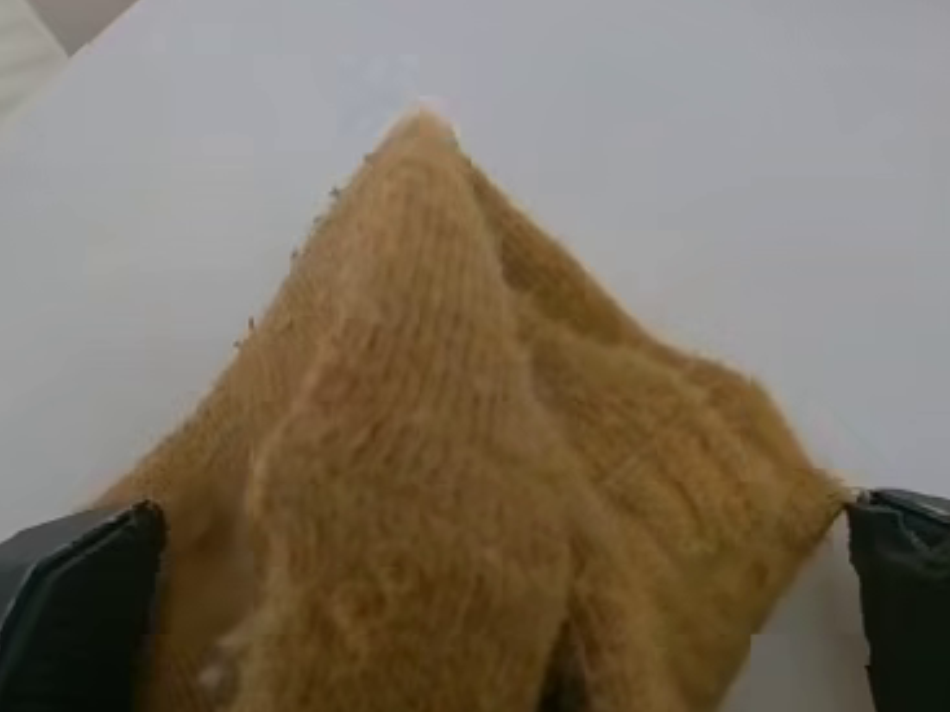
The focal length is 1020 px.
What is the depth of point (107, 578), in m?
0.082
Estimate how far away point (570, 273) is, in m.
0.108
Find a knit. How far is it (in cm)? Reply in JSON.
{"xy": [490, 532], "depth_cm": 7.1}
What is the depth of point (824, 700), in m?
0.100
